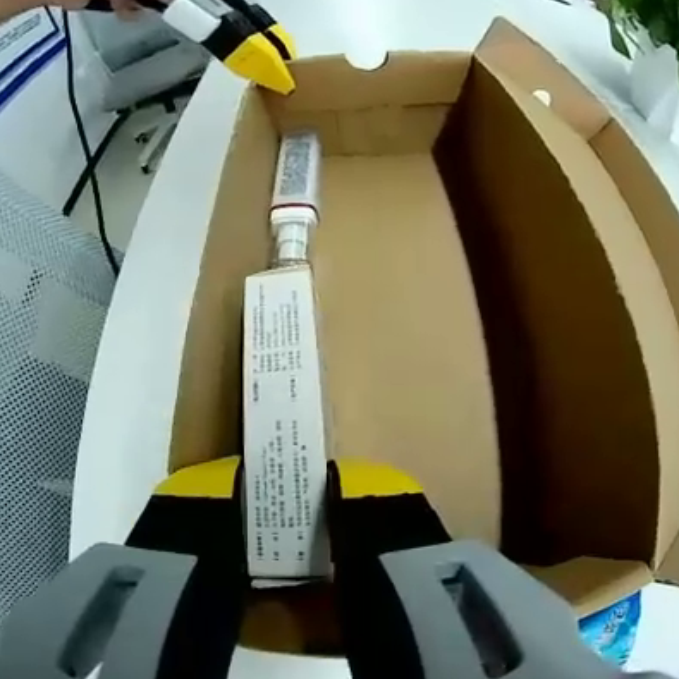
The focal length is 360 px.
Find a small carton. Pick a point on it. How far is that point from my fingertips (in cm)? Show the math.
Where the fingertips would meet: at (317, 449), depth ≈ 12.8 cm
Small carton: at (286, 411), depth ≈ 11.6 cm
Ahead = object depth - fingertip depth = 11.6 - 12.8 = -1.2 cm
Right of the fingertips ≈ -1.2 cm
Down from the fingertips ≈ -1.9 cm
Straight-line distance = √(ahead² + right² + down²) = √((-1.2)² + (-1.2)² + (-1.9)²) = 2.5 cm
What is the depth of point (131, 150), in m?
1.748
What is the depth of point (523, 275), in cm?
16.2
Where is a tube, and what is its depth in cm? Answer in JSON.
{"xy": [294, 188], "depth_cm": 21.8}
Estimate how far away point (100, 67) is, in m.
1.322
